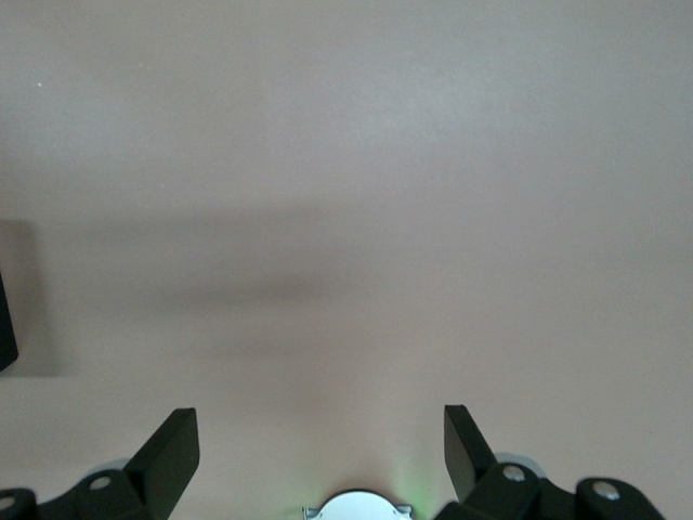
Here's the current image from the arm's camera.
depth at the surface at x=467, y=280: 615 mm.
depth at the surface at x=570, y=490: 703 mm.
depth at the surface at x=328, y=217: 594 mm.
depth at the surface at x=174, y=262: 616 mm.
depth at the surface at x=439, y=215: 590 mm.
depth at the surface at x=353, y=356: 652 mm.
